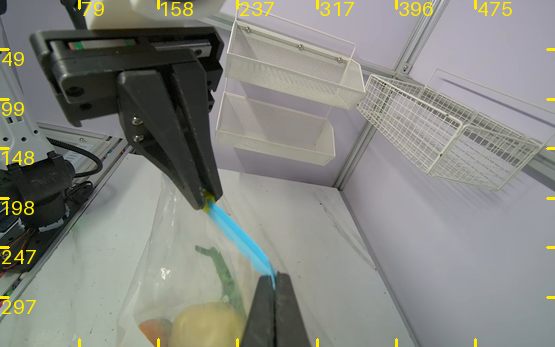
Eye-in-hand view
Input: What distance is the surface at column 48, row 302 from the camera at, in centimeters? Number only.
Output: 34.6
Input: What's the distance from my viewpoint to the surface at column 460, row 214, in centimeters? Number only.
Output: 45.9
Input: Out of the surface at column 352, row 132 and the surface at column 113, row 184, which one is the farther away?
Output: surface at column 352, row 132
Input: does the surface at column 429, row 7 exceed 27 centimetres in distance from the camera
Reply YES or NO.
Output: YES
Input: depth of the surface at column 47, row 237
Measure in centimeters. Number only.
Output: 40.5
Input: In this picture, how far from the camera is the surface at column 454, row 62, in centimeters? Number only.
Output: 50.8
